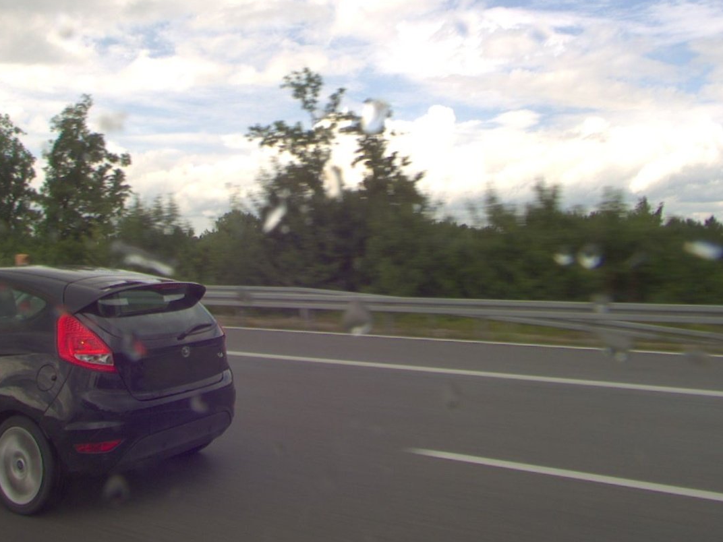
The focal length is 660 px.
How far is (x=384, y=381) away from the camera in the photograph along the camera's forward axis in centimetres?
858

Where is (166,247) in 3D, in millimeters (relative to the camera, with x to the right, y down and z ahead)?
(-7539, -852, 24896)

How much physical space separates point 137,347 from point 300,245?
19.0 meters

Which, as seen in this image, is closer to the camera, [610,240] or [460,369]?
[460,369]

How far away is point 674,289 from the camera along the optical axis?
1911 cm

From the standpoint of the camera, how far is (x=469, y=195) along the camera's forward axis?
67.3 feet

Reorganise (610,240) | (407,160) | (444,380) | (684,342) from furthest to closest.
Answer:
(407,160) → (610,240) → (684,342) → (444,380)

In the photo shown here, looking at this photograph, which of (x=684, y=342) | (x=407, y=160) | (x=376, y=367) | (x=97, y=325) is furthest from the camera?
(x=407, y=160)

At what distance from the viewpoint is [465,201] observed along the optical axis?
20.4 metres

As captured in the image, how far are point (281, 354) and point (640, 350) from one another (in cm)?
1086

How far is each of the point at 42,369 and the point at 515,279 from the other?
657 inches

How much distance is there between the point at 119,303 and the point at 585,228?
17269mm

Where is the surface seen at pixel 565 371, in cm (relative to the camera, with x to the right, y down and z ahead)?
(271, 131, 944)

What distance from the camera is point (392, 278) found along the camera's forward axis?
1981 cm

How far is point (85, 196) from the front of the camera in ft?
122

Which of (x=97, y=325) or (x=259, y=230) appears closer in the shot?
(x=97, y=325)

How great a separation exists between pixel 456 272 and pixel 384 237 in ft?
7.86

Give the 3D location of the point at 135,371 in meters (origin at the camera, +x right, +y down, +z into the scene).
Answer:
(-1.15, 0.50, 3.26)

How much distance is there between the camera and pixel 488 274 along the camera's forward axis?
19026mm

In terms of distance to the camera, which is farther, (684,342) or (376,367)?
(684,342)

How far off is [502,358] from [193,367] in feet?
26.3

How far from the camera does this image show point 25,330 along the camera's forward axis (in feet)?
14.3

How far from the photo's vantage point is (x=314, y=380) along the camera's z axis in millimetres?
8512
